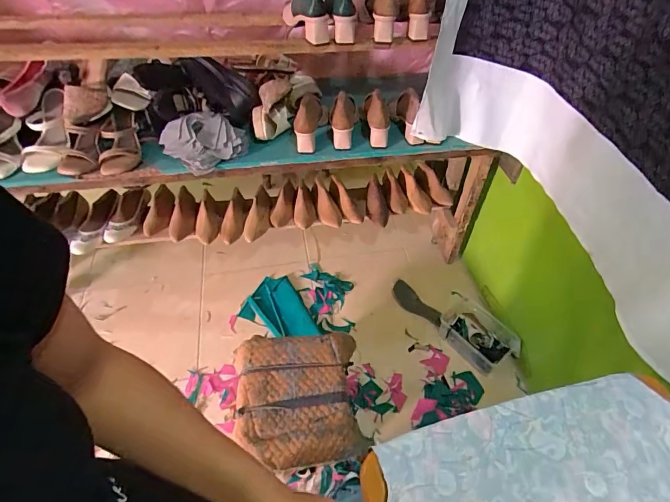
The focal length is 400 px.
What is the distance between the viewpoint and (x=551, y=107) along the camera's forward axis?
1.01m

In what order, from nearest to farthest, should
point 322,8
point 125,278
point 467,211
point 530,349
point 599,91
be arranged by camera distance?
point 599,91
point 322,8
point 530,349
point 467,211
point 125,278

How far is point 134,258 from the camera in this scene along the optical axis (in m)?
1.66

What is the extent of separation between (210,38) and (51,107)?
1.491 feet

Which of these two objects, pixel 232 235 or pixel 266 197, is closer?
pixel 232 235

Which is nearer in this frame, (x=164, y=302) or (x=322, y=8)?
(x=322, y=8)

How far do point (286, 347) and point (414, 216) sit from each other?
0.98 meters

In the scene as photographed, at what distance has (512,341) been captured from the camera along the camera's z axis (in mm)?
1348

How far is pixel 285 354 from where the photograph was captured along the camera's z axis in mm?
1091

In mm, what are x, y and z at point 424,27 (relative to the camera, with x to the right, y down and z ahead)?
(240, -598, 1020)

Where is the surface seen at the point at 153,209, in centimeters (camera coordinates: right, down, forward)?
(-66.5, -15.9, 153.7)

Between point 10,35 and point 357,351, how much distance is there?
1.33 metres

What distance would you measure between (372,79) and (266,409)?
1.31 m

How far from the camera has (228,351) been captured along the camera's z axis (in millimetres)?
1372

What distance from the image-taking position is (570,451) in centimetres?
51.0

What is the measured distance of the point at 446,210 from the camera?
1.55m

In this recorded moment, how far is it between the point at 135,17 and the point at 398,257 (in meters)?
1.19

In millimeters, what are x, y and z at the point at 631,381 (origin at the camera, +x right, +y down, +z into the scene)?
(453, 199, 581)

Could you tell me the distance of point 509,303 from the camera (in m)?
1.42

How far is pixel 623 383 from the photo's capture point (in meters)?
0.58

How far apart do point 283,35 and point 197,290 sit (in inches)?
38.33

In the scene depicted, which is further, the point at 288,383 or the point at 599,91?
the point at 288,383

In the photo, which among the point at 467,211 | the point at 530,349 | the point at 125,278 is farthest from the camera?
the point at 125,278
